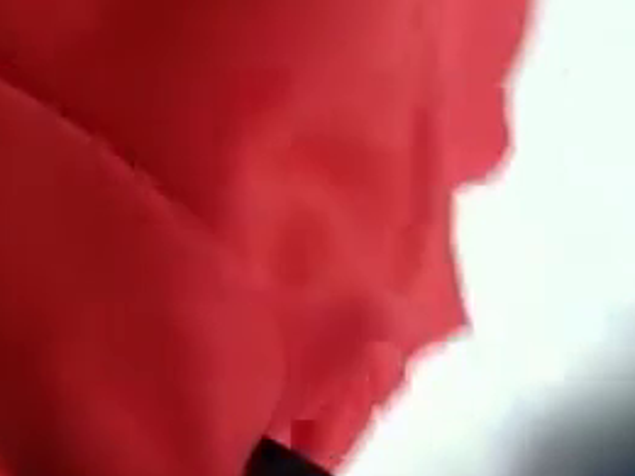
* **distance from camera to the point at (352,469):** 211 millimetres
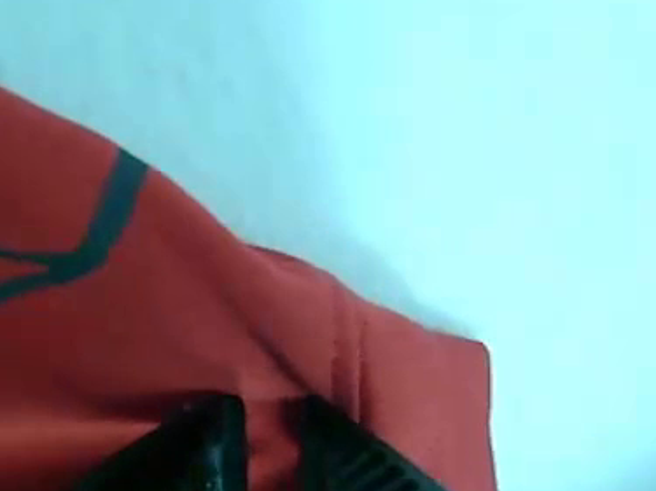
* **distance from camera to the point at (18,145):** 115 millimetres
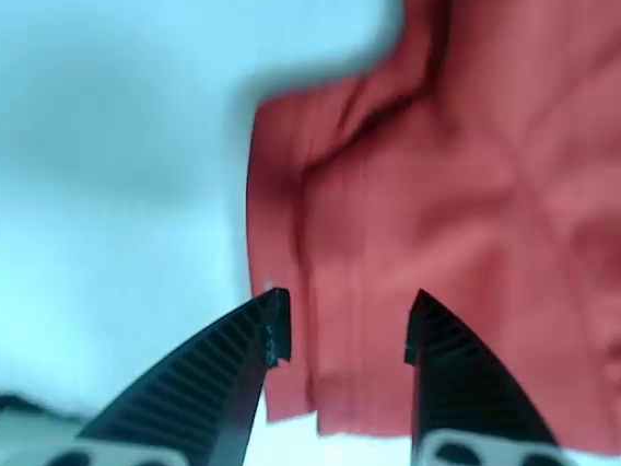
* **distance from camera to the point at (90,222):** 153 millimetres
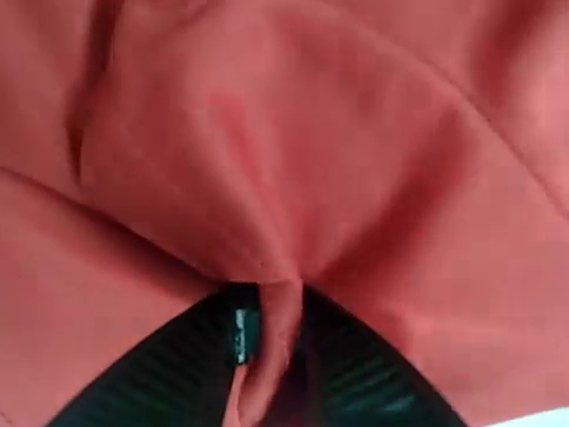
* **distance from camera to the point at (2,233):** 119 millimetres
